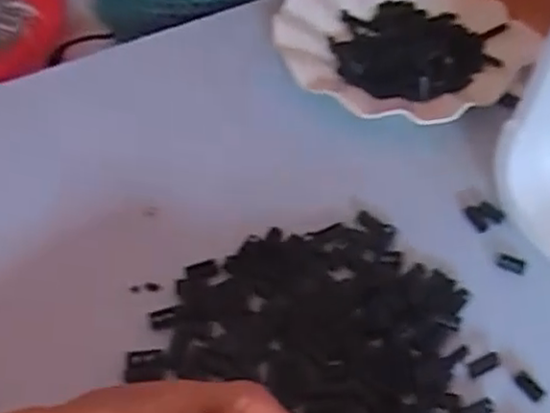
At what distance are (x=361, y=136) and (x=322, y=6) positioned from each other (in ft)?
0.503

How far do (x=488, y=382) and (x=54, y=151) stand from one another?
1.350 feet

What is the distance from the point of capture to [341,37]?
54.1cm

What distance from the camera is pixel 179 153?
0.577 m

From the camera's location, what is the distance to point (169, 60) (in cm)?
54.6

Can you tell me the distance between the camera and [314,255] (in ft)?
1.348

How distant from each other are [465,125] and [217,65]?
0.656ft

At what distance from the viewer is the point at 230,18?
553mm

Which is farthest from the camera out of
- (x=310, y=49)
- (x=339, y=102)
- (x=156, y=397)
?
(x=310, y=49)

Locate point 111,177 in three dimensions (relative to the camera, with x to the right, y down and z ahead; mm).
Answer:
(-133, -23, 603)

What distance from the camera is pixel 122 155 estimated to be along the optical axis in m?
0.589

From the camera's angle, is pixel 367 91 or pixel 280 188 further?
pixel 280 188

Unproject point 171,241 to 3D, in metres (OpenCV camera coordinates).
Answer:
(-0.088, 0.032, 0.622)

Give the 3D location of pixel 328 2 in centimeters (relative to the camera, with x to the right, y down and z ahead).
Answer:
(4.6, -16.8, 57.4)

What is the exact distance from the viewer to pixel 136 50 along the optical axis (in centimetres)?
55.0

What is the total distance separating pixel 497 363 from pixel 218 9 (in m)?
0.377

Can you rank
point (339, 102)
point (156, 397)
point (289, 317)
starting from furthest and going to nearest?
1. point (339, 102)
2. point (289, 317)
3. point (156, 397)

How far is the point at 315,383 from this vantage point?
34.7cm

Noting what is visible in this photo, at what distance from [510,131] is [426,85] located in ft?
0.325

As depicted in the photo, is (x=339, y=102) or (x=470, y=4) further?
(x=470, y=4)

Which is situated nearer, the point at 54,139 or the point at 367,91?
the point at 367,91

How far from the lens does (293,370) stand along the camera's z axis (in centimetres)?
35.4

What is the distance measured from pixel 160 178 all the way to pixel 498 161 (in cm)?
29.8
